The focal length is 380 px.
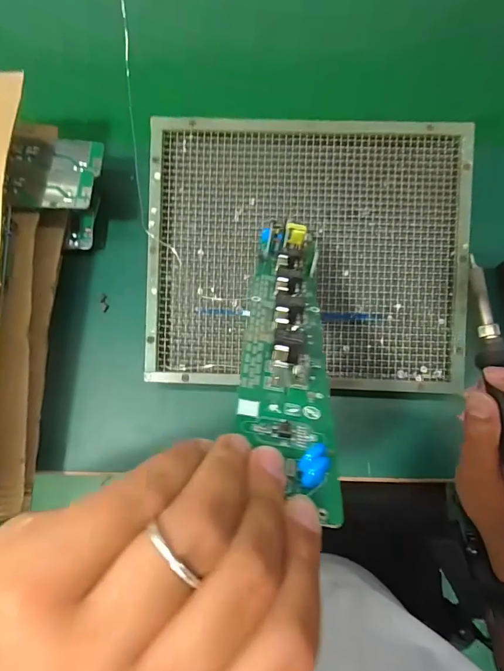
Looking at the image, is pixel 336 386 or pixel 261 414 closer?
pixel 261 414

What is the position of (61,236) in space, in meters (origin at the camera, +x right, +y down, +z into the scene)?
(-0.202, -0.105, 0.408)

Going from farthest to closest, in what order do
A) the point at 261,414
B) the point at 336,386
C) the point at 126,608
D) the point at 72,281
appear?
the point at 72,281, the point at 336,386, the point at 261,414, the point at 126,608

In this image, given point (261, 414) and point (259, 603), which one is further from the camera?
point (261, 414)

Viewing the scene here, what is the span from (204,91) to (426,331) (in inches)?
30.73

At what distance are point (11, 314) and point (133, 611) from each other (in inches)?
12.49

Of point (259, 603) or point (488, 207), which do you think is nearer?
point (259, 603)

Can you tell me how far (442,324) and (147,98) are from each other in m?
0.796

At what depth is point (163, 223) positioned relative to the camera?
14.61 inches

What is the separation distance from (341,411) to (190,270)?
0.668 feet

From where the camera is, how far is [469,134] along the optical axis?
0.352 metres

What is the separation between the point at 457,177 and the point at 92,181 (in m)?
0.356

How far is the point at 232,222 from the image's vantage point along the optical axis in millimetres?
370

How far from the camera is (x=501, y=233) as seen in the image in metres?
0.648

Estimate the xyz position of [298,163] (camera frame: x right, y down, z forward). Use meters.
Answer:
(0.044, -0.164, 0.367)

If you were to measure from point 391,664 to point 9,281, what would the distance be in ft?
1.399

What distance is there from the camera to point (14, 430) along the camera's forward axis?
332 millimetres

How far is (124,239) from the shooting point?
44.3 centimetres

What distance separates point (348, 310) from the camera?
0.368 metres

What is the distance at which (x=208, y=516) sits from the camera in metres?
0.110

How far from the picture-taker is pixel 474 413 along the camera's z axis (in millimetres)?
256

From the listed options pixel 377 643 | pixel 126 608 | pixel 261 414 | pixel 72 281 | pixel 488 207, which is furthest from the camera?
pixel 488 207

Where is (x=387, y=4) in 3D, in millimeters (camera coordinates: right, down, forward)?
(262, -639, 743)
